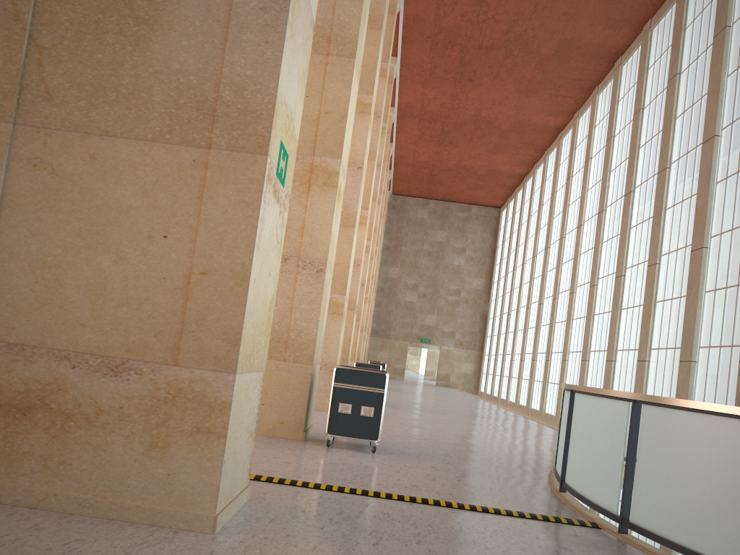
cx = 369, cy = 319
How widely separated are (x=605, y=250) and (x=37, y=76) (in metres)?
26.7

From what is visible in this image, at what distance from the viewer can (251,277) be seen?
5.97m

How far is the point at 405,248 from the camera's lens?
198 ft

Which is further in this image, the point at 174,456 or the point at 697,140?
the point at 697,140

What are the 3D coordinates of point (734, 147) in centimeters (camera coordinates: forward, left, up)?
(1870, -1066, 504)

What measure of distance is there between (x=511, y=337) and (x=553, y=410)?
47.0 feet

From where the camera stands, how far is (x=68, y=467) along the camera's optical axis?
19.2 ft

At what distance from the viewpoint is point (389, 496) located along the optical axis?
8.25m

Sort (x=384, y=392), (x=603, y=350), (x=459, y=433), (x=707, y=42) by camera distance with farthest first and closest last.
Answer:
(x=603, y=350), (x=707, y=42), (x=459, y=433), (x=384, y=392)

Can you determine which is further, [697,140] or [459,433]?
[697,140]

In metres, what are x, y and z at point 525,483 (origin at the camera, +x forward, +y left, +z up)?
(10.92, -2.66, -2.79)

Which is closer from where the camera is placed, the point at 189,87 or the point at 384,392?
the point at 189,87

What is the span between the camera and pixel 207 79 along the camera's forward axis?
6.10 m

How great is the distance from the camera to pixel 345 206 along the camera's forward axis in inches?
761

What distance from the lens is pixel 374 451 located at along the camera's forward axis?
39.1 feet

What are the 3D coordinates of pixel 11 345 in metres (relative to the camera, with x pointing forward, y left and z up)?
(5.94, 3.34, -0.24)

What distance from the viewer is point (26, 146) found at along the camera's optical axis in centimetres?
609

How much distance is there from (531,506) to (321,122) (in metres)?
8.24

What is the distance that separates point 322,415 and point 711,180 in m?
13.8

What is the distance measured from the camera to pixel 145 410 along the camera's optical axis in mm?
5885

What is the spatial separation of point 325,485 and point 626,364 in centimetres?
1949

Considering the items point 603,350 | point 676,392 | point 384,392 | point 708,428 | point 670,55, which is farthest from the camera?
point 603,350

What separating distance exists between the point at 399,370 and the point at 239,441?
53461mm
